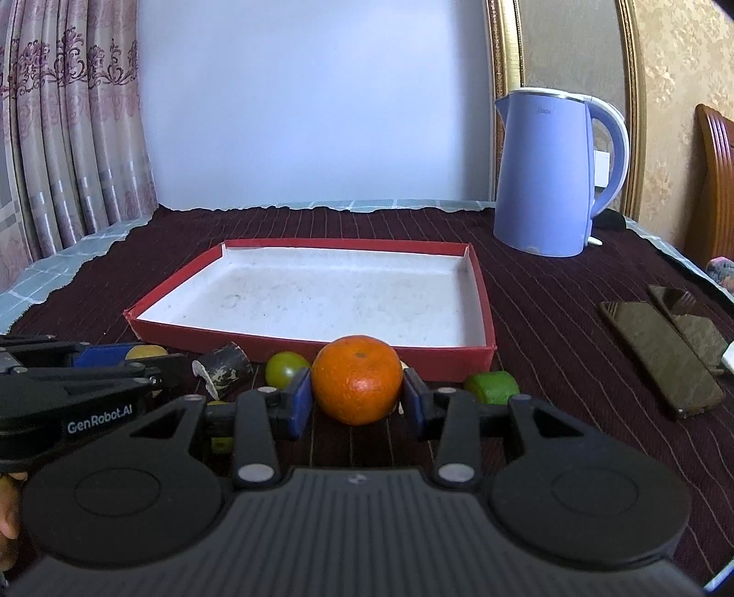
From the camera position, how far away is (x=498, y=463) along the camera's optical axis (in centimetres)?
14.7

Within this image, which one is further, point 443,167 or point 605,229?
point 443,167

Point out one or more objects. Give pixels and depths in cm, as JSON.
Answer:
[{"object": "blue kettle", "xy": [545, 175], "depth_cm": 38.0}]

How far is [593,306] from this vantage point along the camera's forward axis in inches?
11.44

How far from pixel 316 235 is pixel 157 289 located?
26.6 cm

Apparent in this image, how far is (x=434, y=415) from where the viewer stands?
0.093 m

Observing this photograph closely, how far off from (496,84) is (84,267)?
0.926 meters

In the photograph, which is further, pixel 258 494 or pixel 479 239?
pixel 479 239

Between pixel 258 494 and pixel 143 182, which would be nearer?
pixel 258 494

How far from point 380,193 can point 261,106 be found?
1.459ft

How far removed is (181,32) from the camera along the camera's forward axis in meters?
0.798

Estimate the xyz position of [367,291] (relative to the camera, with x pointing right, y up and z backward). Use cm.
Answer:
(1.1, 0.0, -34.6)

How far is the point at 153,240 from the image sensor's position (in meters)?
0.579

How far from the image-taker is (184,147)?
100.4 centimetres

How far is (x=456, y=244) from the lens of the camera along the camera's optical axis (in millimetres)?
361

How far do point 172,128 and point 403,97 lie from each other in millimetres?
795

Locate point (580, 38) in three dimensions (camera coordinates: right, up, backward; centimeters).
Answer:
(52.2, 58.9, -49.6)

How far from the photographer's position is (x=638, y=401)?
17.5cm
